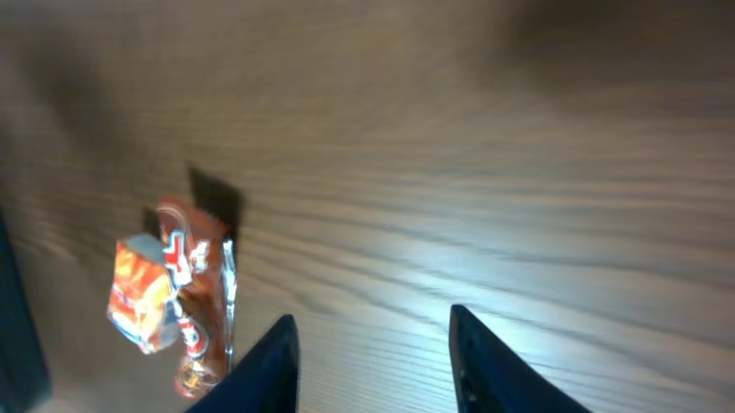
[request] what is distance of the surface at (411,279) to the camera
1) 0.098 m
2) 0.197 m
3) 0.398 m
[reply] 2) 0.197 m
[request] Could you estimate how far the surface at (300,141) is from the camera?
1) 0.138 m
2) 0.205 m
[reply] 2) 0.205 m
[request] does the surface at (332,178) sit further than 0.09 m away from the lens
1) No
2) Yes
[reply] 2) Yes
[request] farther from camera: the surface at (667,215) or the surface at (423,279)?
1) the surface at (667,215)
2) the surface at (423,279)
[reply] 2) the surface at (423,279)
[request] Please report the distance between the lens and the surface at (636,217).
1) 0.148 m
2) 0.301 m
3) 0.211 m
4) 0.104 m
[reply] 1) 0.148 m
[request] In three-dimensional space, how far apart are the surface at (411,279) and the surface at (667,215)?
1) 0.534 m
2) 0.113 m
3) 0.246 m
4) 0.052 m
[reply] 2) 0.113 m
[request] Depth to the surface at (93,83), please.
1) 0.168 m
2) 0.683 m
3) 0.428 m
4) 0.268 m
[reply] 4) 0.268 m
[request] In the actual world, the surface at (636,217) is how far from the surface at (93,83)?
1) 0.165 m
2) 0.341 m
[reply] 2) 0.341 m
